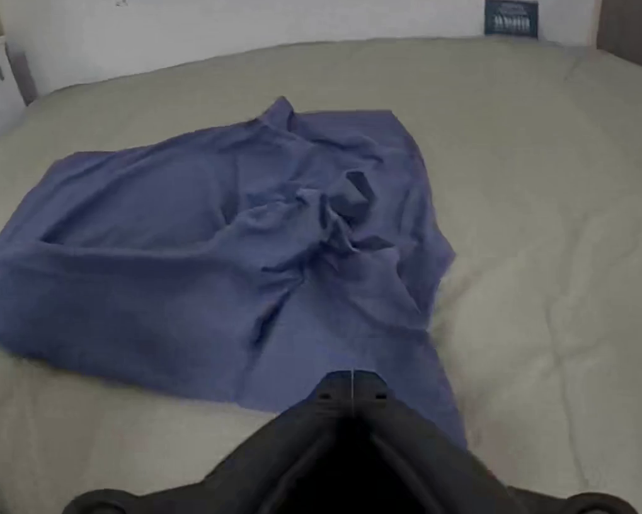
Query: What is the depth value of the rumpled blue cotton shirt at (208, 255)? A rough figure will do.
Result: 28 centimetres
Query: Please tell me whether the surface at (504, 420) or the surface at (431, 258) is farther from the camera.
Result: the surface at (431, 258)
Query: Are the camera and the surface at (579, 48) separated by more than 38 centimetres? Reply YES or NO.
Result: YES
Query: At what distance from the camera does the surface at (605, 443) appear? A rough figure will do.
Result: 16 centimetres
